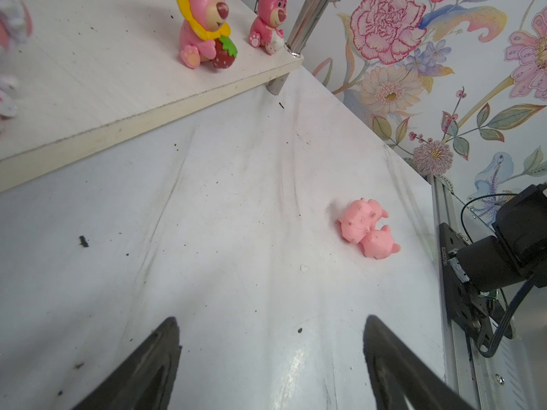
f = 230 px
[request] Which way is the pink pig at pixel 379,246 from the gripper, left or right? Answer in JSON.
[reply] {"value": "right"}
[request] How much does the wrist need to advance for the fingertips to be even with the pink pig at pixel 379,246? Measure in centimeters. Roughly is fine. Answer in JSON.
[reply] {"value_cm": 15}
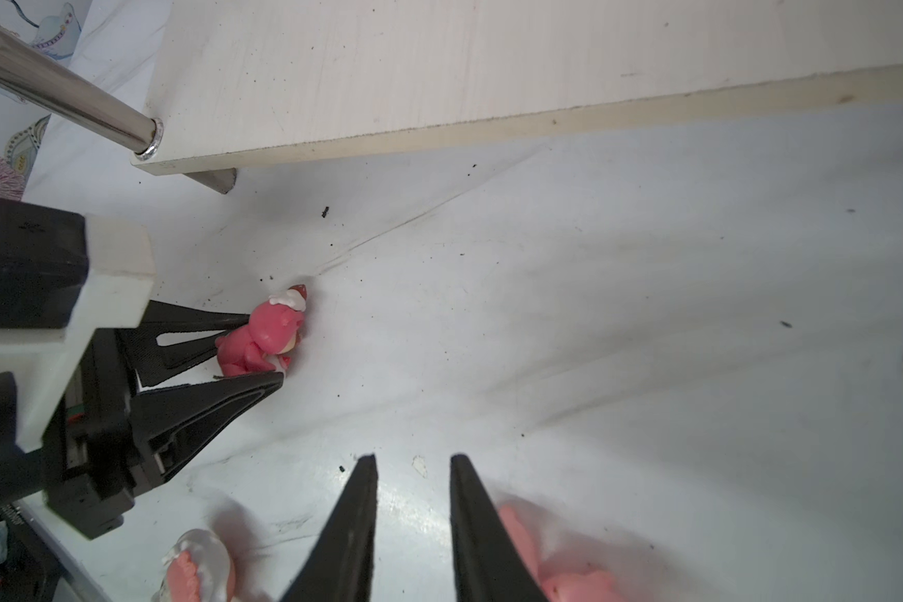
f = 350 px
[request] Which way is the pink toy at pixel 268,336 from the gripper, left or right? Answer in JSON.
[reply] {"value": "left"}
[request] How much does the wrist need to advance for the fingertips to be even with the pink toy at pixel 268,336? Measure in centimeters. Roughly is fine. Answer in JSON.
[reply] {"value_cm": 11}
